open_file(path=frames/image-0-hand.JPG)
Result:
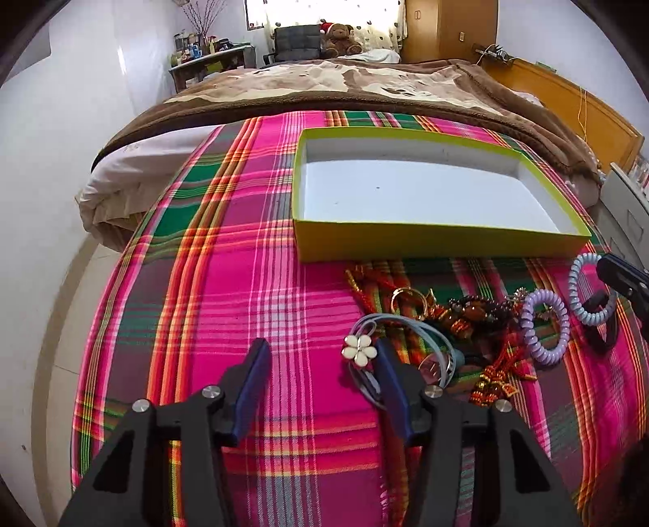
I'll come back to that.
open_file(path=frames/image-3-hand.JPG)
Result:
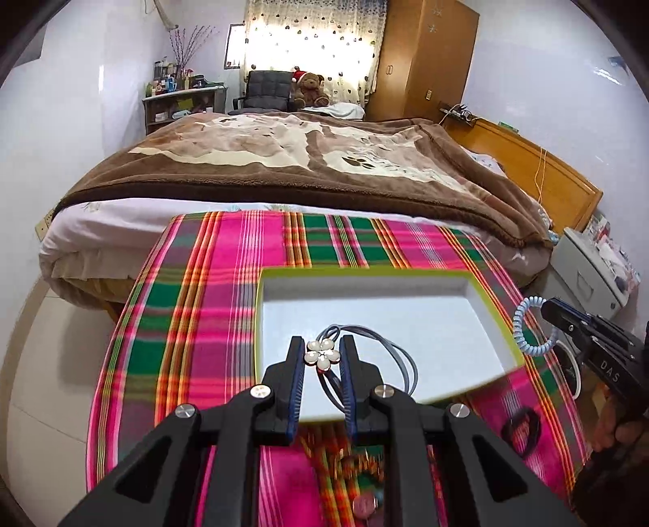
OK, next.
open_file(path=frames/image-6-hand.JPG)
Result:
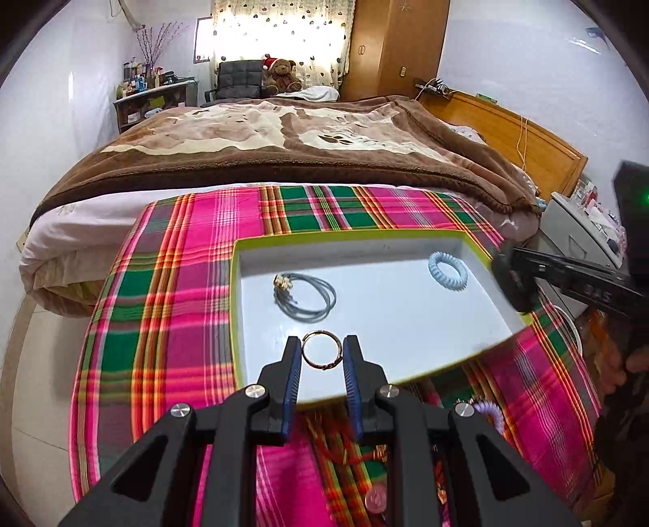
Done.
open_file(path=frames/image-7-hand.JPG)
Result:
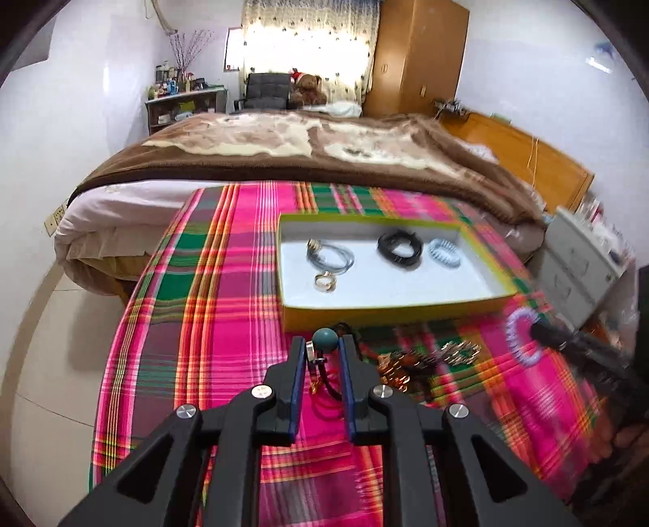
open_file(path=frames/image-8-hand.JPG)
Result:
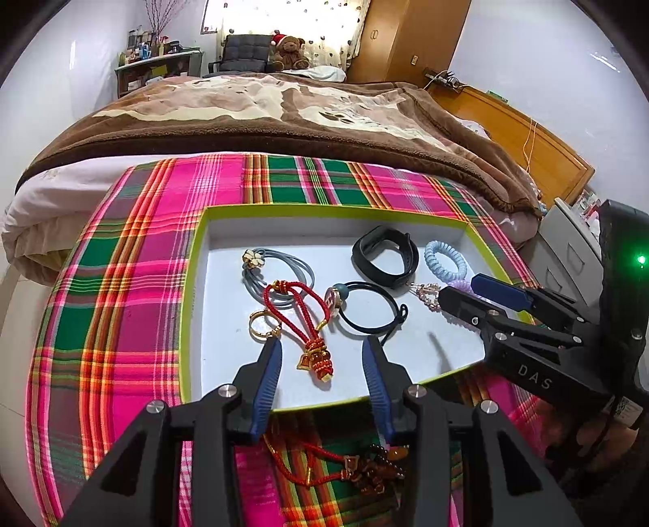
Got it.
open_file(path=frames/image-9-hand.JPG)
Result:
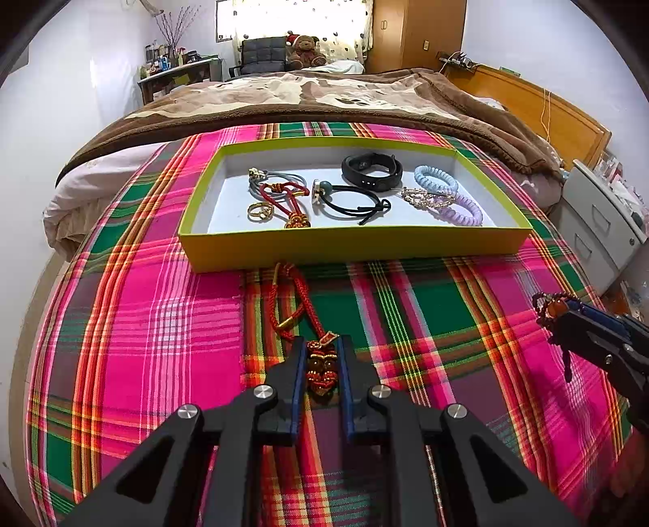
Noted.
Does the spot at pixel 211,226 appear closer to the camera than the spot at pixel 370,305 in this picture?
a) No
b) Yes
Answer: a
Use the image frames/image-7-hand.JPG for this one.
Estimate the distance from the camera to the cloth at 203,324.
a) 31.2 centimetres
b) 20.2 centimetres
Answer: b
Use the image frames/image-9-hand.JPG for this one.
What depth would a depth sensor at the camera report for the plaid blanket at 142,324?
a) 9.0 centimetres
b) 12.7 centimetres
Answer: b
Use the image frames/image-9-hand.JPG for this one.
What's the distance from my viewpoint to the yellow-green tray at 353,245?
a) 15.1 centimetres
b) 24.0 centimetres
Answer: a
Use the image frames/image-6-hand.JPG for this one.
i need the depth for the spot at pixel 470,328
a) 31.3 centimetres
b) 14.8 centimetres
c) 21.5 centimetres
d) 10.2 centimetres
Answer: c
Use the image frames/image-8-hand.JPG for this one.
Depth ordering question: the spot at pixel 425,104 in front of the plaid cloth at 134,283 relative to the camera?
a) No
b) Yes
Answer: a
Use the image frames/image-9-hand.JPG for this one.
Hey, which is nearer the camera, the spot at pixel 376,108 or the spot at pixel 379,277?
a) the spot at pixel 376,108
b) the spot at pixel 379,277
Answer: b
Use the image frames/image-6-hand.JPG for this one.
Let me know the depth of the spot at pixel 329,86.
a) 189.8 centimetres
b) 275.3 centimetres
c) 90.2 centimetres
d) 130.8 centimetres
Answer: a
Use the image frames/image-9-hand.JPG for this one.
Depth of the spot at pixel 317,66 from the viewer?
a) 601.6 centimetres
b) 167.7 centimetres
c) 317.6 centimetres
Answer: b
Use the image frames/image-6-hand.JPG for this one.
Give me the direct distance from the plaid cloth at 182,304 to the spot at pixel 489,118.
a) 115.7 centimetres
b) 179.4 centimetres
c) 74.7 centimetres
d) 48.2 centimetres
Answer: b
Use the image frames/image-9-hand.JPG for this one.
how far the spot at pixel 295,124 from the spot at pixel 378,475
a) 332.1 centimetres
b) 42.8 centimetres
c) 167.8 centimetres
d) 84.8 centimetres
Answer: b
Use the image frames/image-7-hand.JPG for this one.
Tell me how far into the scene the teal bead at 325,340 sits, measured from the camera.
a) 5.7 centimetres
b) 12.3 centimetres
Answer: b
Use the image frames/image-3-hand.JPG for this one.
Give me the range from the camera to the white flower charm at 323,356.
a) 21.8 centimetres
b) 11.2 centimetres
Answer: b
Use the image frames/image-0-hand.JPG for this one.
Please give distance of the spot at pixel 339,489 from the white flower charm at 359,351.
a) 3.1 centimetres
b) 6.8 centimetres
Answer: b
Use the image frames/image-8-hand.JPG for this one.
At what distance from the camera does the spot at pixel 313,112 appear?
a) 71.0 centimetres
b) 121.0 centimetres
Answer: a
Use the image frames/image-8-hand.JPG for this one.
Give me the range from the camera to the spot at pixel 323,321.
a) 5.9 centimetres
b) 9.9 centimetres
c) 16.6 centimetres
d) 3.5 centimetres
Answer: c
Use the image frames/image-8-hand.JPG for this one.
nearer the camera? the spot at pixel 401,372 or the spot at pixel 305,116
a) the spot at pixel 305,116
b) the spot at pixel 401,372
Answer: b
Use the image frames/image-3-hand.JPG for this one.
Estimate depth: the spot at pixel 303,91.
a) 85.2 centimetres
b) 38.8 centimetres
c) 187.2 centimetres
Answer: c
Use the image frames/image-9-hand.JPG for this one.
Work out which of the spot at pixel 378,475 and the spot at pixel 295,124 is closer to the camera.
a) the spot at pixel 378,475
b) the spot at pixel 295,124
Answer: a
